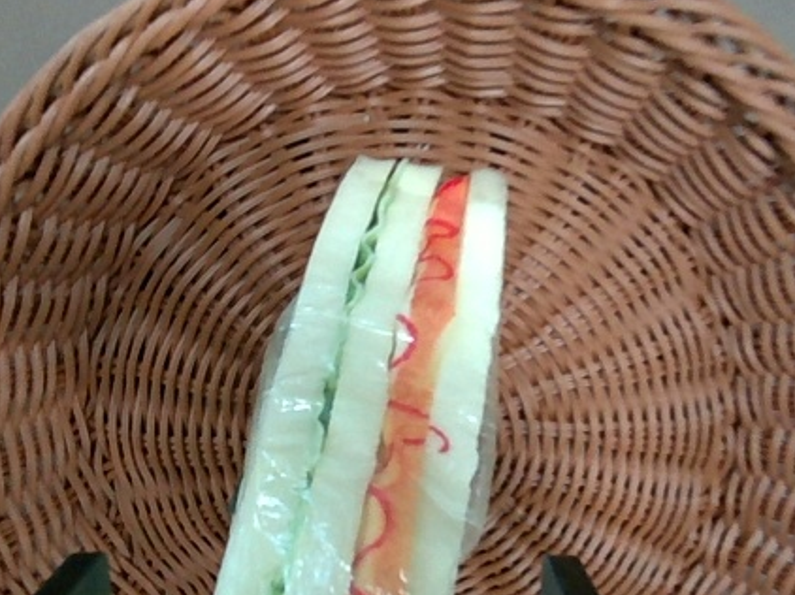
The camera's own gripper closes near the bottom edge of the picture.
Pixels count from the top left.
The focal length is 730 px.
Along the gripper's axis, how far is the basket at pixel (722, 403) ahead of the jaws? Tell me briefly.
Approx. 8.6 cm.
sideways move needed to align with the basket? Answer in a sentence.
That's 12.7 cm to the right.
